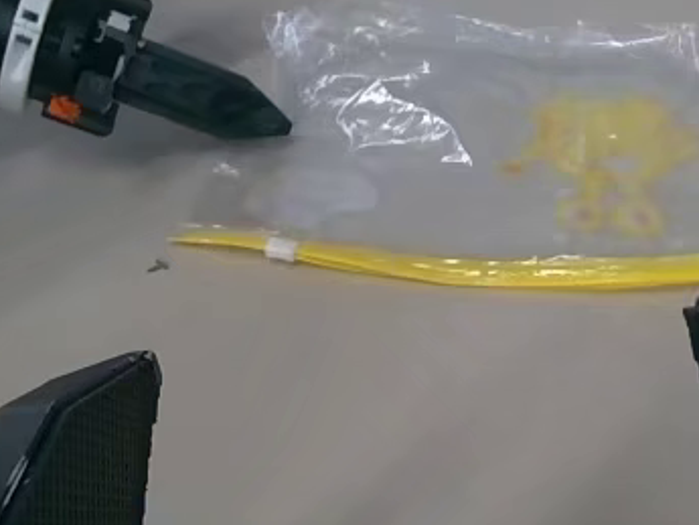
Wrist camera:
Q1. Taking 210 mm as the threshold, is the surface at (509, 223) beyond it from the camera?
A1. yes

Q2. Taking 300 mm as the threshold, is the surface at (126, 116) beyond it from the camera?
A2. yes

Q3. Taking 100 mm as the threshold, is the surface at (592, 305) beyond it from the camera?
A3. yes

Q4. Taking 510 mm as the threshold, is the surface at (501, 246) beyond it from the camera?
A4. no

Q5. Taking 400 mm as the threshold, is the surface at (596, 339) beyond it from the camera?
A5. no

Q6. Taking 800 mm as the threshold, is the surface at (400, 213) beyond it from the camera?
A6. no

